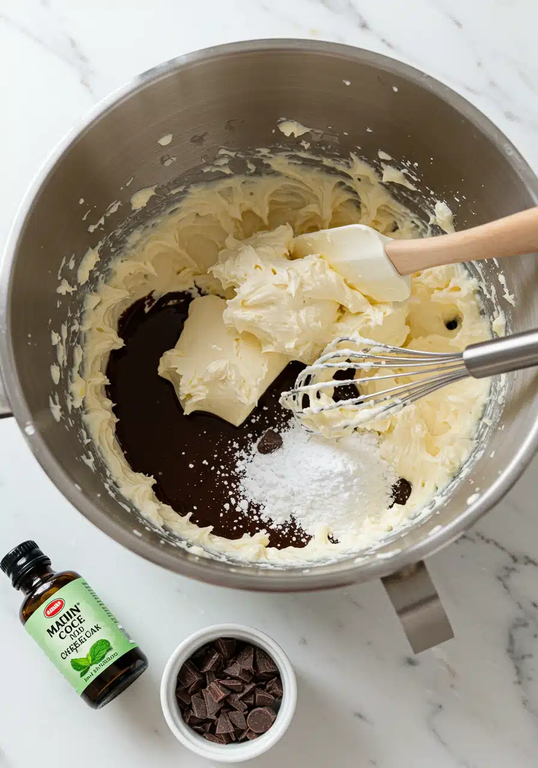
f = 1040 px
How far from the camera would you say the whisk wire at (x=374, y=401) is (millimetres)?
Roughly 486 millimetres
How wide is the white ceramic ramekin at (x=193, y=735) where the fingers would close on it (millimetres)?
Roughly 60 millimetres
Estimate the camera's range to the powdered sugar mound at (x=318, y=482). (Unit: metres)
Roughly 0.485 metres
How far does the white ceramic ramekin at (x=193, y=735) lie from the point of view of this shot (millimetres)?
Roughly 452 millimetres
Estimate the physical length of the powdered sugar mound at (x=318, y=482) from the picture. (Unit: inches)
Roughly 2.9 inches
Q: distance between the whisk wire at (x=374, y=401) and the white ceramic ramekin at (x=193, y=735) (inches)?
Roughly 6.7 inches
